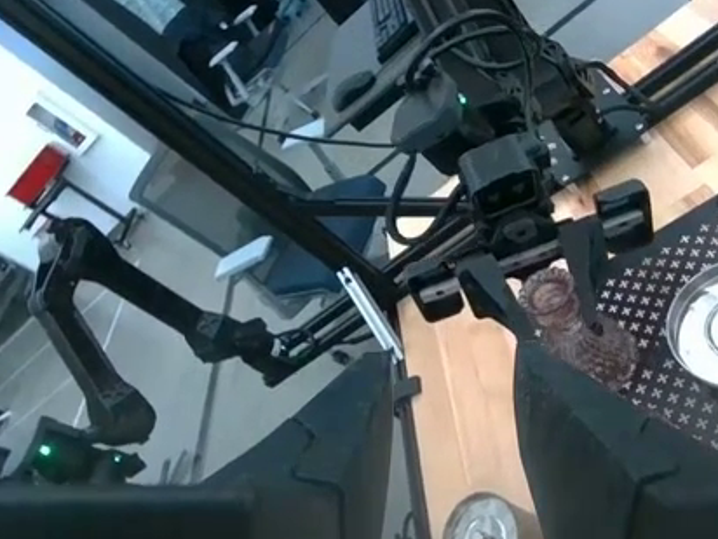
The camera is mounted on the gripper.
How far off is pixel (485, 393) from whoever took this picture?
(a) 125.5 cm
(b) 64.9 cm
(b)
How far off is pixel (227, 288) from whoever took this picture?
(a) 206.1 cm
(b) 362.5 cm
(b)
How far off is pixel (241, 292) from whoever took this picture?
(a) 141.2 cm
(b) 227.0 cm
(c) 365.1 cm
(c)
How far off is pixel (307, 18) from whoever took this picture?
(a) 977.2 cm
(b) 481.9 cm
(b)
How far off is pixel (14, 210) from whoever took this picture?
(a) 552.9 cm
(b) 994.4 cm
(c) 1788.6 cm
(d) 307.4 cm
(a)
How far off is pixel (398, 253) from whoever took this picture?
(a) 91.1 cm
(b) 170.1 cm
(a)
